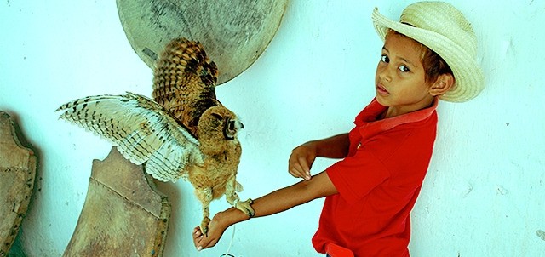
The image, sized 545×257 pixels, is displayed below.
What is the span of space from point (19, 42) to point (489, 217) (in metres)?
1.58

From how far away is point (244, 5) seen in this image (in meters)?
1.41

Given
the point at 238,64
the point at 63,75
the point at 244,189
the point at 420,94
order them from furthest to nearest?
the point at 63,75, the point at 244,189, the point at 238,64, the point at 420,94

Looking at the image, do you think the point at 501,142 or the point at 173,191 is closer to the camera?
the point at 501,142

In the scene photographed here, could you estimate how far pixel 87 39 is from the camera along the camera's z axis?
1897mm

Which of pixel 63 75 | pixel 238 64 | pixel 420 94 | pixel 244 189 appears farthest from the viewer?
pixel 63 75

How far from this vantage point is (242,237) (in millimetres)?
1788

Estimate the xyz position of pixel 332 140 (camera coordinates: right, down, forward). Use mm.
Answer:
(132, 27, 1405)

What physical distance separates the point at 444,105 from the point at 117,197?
1.02m

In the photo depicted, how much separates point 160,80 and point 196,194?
251mm

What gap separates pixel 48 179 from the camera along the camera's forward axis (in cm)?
222

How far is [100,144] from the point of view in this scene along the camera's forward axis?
6.59 feet

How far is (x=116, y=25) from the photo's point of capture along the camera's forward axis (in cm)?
181

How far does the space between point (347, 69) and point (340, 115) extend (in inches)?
4.5

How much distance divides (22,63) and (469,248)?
5.07 feet

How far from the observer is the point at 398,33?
1130mm

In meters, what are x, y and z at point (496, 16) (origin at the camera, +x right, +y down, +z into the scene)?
(0.43, -0.22, 1.24)

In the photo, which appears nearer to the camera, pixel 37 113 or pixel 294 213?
pixel 294 213

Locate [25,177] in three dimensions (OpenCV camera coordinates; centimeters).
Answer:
(-83, 16, 214)

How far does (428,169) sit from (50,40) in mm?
1262

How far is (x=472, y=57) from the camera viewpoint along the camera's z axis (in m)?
1.09

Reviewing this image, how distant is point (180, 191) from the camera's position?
1.86 metres

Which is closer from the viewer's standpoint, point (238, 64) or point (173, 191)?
point (238, 64)
